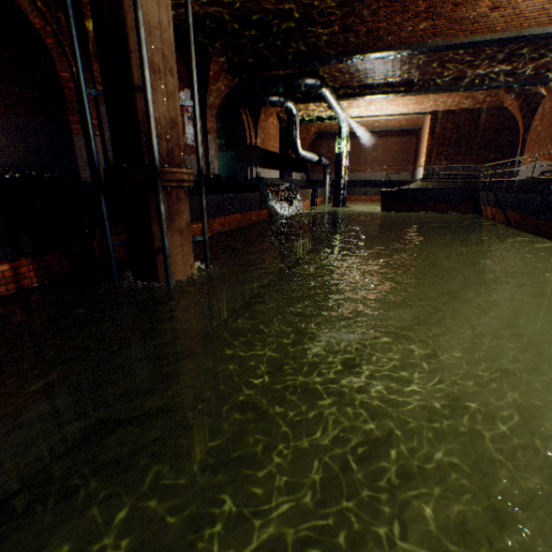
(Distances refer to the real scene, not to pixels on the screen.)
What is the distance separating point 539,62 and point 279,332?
551 inches

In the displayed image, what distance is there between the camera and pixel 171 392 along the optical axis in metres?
5.47

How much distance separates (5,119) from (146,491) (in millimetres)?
10652

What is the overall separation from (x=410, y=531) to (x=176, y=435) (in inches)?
177

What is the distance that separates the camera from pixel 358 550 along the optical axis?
4.81 metres

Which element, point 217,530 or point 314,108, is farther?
point 314,108

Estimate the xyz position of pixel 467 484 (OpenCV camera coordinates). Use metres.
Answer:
(3.70, 4.02, 5.66)

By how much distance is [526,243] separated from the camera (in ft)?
33.1

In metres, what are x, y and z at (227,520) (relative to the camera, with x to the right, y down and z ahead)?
(-0.84, 4.25, 5.19)

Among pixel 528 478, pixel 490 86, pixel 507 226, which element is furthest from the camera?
pixel 490 86

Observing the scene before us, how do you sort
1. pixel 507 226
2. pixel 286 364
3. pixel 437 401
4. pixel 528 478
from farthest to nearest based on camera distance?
pixel 507 226
pixel 286 364
pixel 437 401
pixel 528 478

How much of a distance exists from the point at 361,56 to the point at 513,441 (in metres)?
11.5

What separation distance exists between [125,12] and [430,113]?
18652mm

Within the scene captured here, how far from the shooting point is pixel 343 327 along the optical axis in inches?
478

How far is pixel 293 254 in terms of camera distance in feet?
60.1

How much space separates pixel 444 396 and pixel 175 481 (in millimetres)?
6916

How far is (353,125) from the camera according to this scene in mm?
22801

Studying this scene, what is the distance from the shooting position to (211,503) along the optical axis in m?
5.42

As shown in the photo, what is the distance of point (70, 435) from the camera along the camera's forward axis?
5.57 metres

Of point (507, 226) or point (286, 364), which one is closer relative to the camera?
point (286, 364)

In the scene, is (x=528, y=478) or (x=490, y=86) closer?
(x=528, y=478)

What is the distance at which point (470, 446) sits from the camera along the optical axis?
6468 mm

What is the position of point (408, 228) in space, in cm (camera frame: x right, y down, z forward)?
(786, -281, 1758)
